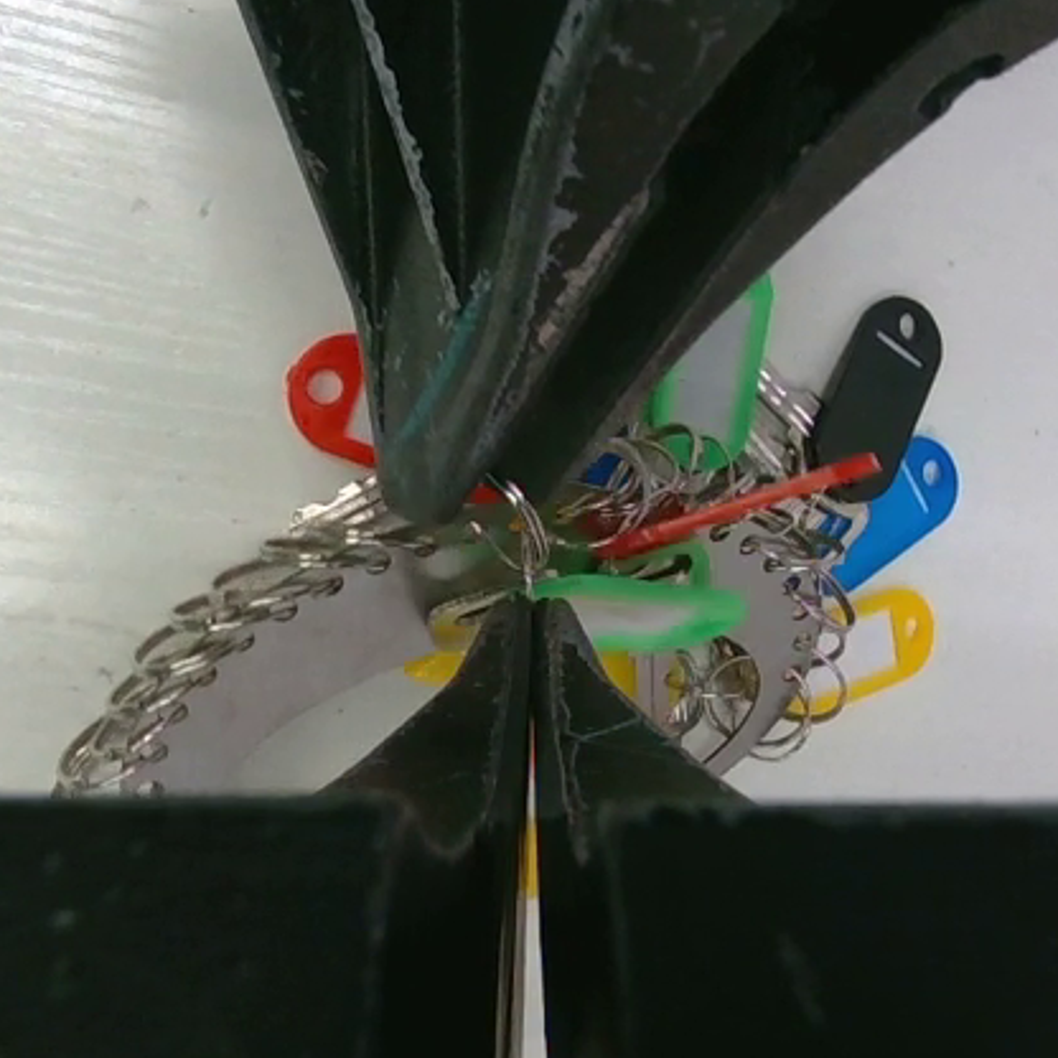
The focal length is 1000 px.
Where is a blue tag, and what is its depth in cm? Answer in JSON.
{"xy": [921, 492], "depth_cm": 22.5}
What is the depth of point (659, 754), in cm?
8.7
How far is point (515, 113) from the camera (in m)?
0.091
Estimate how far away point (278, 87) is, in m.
0.116
